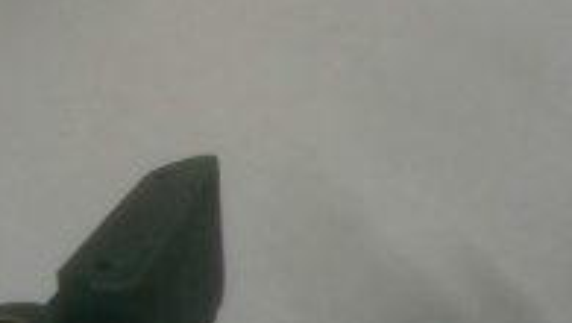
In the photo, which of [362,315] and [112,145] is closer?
[362,315]

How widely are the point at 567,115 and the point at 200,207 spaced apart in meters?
0.099

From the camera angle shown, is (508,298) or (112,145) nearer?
(508,298)

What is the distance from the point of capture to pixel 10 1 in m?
0.196

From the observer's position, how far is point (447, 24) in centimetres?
16.6

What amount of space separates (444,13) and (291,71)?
0.044 meters

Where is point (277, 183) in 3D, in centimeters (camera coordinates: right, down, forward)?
(-0.2, 0.5, 14.9)

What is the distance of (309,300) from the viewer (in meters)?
0.134

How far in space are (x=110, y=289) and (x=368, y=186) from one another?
88 millimetres

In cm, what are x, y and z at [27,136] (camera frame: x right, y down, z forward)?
(-6.4, -0.6, 16.8)

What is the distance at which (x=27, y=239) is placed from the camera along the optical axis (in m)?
0.152

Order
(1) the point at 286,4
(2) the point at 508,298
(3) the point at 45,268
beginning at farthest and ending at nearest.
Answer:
(1) the point at 286,4, (3) the point at 45,268, (2) the point at 508,298

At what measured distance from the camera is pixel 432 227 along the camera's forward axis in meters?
0.137

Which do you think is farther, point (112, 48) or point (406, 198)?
point (112, 48)

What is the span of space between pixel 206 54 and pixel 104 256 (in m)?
0.109

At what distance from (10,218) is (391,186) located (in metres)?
0.089

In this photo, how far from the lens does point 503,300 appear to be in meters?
0.127

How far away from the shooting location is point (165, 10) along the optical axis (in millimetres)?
184

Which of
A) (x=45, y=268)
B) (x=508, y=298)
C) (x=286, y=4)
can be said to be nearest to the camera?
(x=508, y=298)

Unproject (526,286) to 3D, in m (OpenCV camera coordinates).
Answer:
(0.050, 0.026, 0.127)

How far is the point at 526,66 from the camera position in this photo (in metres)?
0.155

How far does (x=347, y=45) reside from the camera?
167 millimetres
